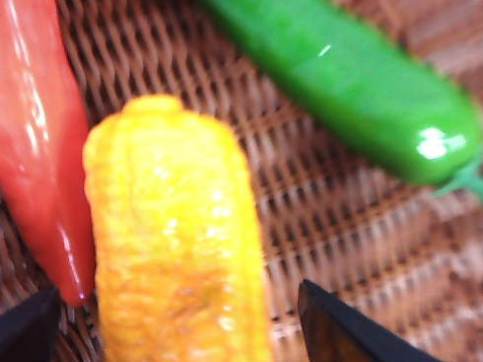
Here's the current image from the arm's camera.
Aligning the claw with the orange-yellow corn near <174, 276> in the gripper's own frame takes 0.1 in to the left and 0.4 in up.
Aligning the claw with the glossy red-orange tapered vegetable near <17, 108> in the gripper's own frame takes 1.9 in to the left and 1.8 in up.
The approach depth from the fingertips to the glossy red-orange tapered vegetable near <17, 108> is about 1.1 in.
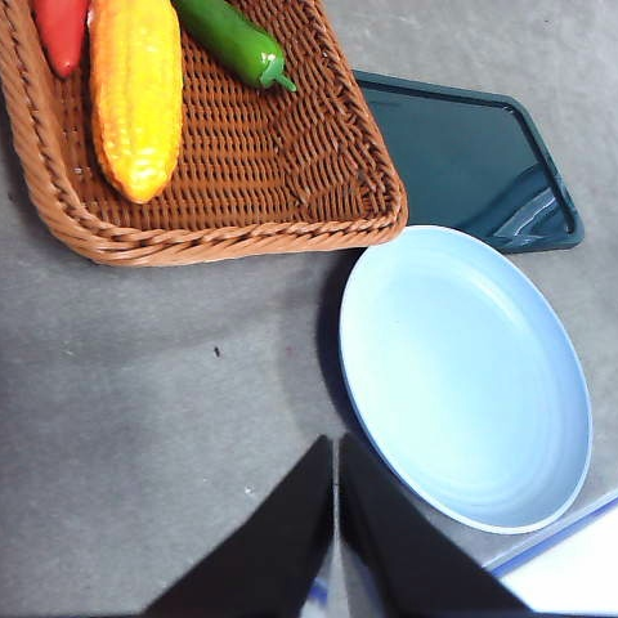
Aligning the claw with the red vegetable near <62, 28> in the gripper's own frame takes 5.7 in to the left and 4.0 in up.
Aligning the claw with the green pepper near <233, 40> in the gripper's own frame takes 2.5 in to the left and 3.9 in up.
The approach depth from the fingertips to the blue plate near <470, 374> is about 10.0 in.
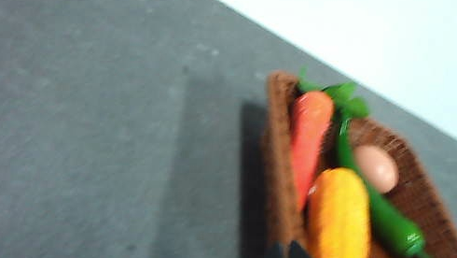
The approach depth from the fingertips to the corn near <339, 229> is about 6.2 in.
